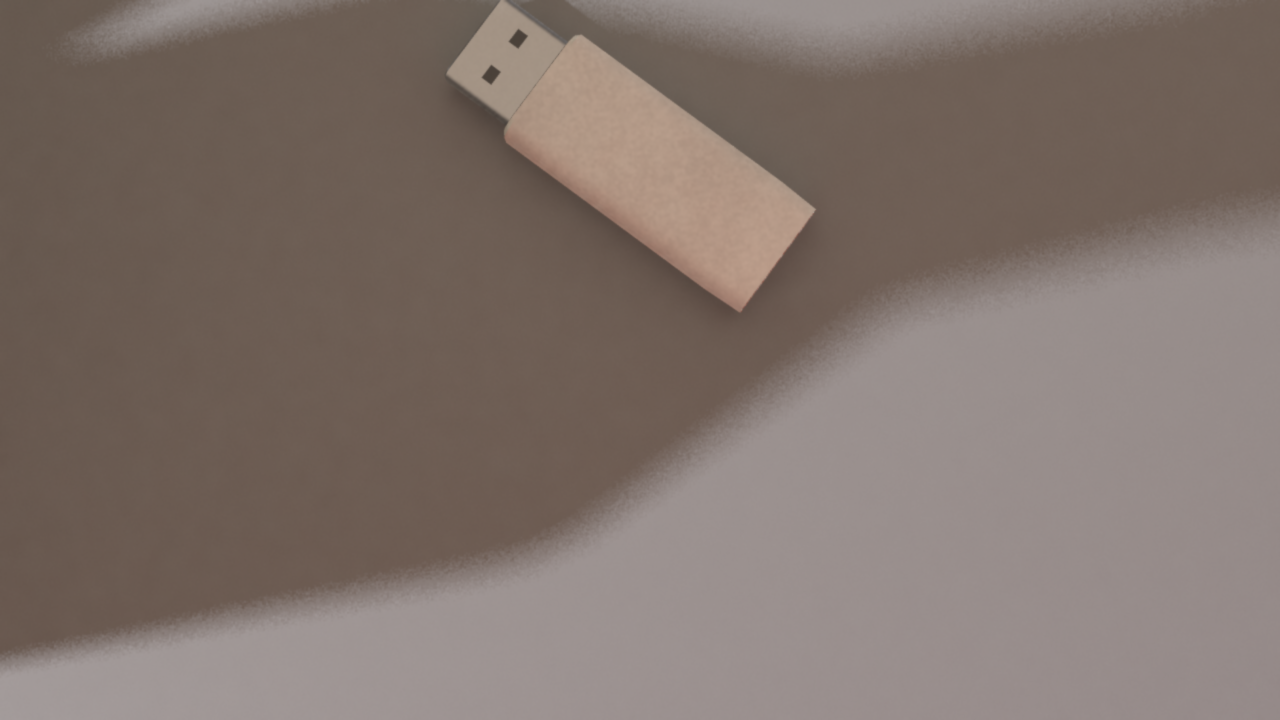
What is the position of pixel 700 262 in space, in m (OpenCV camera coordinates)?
(0.008, -0.013, 0.342)

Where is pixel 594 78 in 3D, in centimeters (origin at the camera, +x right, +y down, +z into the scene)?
(-0.6, -3.9, 34.4)

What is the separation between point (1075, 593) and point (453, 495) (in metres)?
0.089

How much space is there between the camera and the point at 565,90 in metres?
0.343

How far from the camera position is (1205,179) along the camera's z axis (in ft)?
1.157

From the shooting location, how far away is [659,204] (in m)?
0.343

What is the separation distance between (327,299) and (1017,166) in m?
0.100

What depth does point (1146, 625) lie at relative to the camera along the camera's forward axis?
34.9cm

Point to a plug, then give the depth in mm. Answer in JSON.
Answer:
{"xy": [631, 152], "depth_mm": 343}

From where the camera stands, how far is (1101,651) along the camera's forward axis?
34.8 centimetres

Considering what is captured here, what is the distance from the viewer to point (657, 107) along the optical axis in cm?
34.3

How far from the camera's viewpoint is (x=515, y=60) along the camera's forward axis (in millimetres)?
345

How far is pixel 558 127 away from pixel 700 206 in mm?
23

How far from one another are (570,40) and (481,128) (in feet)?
0.063

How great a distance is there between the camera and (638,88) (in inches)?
13.53
